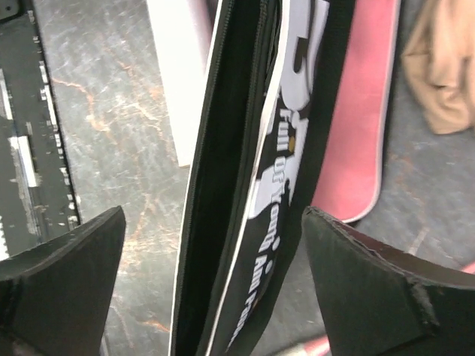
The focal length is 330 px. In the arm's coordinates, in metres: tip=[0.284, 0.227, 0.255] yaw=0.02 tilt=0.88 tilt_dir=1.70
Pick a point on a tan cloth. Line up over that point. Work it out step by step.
Tan cloth: pixel (470, 55)
Spot straight below the gripper: (242, 187)
Gap right in the picture ≈ 0.222 m
Gap up in the picture ≈ 0.131 m
Picture right, in the arm's axes = (cos(yaw), sin(yaw)) = (cos(0.02), sin(0.02)) = (1.000, 0.020)
Picture up, in the arm's axes = (-sin(yaw), cos(yaw)) = (-0.020, 1.000)
Move = gap right × picture right + gap up × picture up = 0.222 × (1.000, 0.020) + 0.131 × (-0.020, 1.000) = (0.219, 0.135) m
Goal = tip + move = (0.284, 0.227) + (0.219, 0.135) = (0.503, 0.362) m
Length of the move = √(0.219² + 0.135²) = 0.257 m
Already lined up (within 0.02 m)? 0.257 ≥ 0.02, so no
